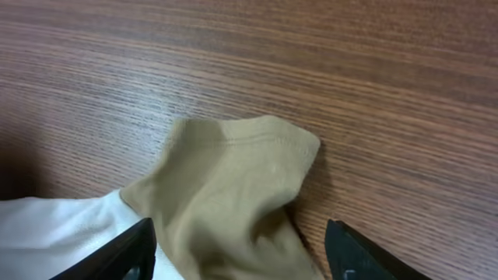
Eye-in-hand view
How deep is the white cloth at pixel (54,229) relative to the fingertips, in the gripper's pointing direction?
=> 3.3cm.
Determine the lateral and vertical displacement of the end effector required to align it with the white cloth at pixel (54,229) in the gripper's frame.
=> Left: 10.7cm, down: 3.3cm.
